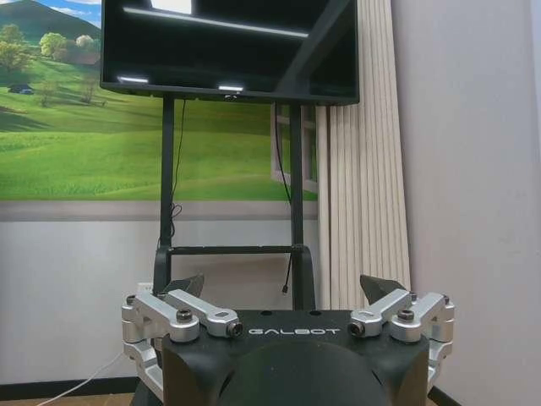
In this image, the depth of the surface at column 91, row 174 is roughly 4.5 feet.
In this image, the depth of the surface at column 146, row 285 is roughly 4.5 feet.
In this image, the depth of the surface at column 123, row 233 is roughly 4.5 feet.
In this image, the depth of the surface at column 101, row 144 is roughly 4.6 feet.
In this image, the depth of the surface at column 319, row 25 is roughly 4.3 feet.
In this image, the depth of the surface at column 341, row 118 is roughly 4.6 feet.
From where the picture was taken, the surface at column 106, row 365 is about 4.4 feet away.
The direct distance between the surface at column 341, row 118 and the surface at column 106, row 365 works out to 4.6 feet.
